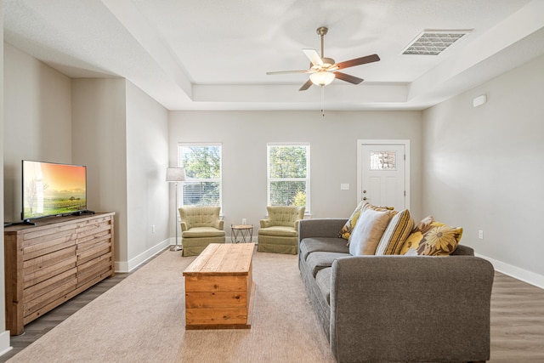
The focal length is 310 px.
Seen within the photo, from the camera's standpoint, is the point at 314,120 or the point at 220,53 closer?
the point at 220,53

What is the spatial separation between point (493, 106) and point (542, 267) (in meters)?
2.15

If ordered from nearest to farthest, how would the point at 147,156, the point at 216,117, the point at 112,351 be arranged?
the point at 112,351 < the point at 147,156 < the point at 216,117

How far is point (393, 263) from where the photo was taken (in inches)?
74.6

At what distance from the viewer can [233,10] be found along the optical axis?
3.11 metres

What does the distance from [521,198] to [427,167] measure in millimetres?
2287

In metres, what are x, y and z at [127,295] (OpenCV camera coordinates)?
(-1.54, 1.22, 3.36)

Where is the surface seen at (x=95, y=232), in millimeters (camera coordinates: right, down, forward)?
(-2060, 596, 3674)

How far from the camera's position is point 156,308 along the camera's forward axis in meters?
3.01

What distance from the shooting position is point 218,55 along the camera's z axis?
13.9ft

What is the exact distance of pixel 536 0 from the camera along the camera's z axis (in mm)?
2902

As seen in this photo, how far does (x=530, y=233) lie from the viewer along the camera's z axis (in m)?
3.75

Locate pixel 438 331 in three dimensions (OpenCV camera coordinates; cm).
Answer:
(101, 91, 190)

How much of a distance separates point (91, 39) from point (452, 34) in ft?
12.8

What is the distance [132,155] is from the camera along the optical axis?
4.45 meters

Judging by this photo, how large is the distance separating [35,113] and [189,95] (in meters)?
2.19

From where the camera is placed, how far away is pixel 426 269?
1.88m

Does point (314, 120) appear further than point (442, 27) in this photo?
Yes

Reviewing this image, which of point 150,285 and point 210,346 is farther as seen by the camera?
point 150,285

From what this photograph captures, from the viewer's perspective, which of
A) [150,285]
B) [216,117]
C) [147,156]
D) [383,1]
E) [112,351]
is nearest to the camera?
[112,351]

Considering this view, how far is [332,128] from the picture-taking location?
6.24 metres

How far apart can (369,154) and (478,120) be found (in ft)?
6.62

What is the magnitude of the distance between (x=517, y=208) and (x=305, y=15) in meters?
3.48
